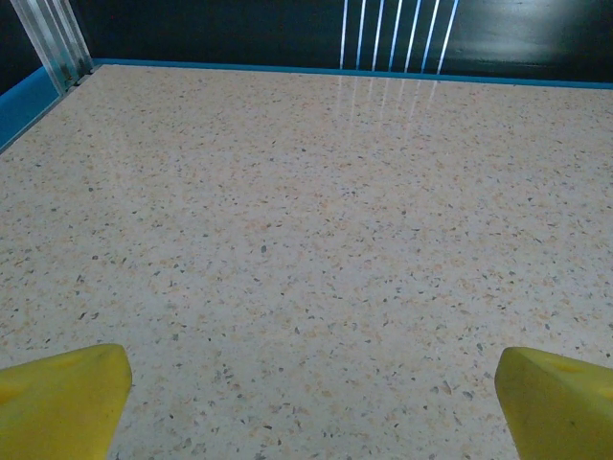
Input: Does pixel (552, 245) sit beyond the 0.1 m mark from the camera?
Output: Yes
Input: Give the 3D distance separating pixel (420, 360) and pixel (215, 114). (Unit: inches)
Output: Roughly 10.4 in.
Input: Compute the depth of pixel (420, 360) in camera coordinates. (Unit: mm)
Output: About 176 mm from the camera.
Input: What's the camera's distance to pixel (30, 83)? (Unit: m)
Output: That's 0.396 m.
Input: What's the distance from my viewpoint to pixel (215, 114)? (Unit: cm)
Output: 33.3 cm from the camera.
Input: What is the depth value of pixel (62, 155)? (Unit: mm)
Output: 288 mm from the camera.
